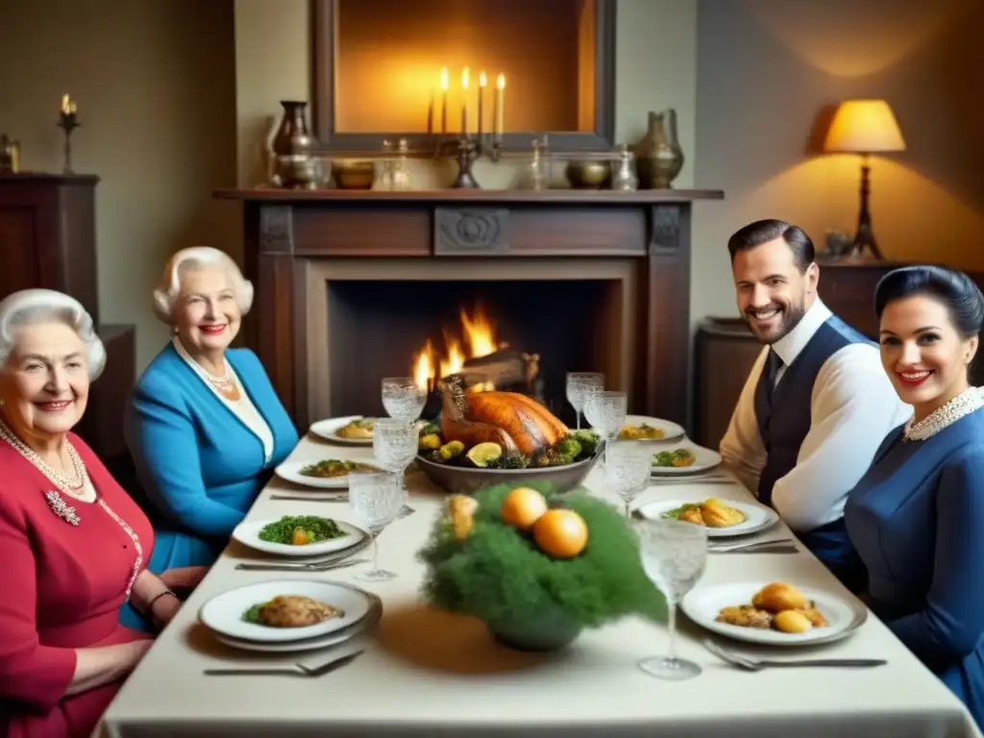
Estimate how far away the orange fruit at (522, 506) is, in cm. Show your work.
Edge pixels: (501, 508), (548, 508)
Physical size: about 5.7 cm
Size in the image = 548 - 501 = 47 px
Focal length: about 1190 px
Distance = focal length * physical size / size in the image = 1190 * 5.7 / 47 = 144.3 cm
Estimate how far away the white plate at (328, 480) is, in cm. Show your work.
Edge pixels: (275, 469), (382, 469)
Physical size: about 21.1 cm
Size in the image = 382 - 275 = 107 px
Distance = focal length * physical size / size in the image = 1190 * 21.1 / 107 = 234.7 cm
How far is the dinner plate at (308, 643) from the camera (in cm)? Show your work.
Edge pixels: (221, 644), (382, 603)
Physical size: about 20.2 cm
Size in the image = sqrt((382 - 221)^2 + (644 - 603)^2) = 166 px
Distance = focal length * physical size / size in the image = 1190 * 20.2 / 166 = 144.8 cm
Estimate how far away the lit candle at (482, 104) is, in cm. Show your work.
Edge pixels: (483, 71), (482, 136)
Physical size: about 24.2 cm
Size in the image = sqrt((483 - 482)^2 + (136 - 71)^2) = 65 px
Distance = focal length * physical size / size in the image = 1190 * 24.2 / 65 = 443.0 cm
